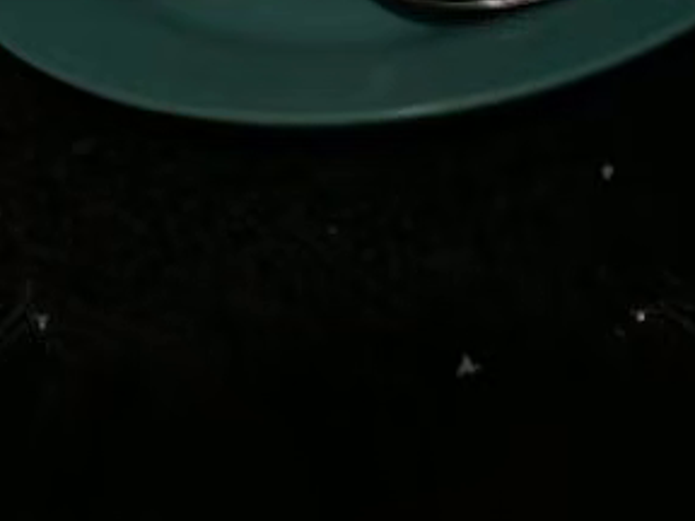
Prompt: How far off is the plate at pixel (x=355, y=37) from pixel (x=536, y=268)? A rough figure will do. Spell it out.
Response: sixty millimetres

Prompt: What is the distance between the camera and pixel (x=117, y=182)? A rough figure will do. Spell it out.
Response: one hundred eighty-one millimetres

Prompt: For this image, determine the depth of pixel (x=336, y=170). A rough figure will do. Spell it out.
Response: one hundred seventy-five millimetres

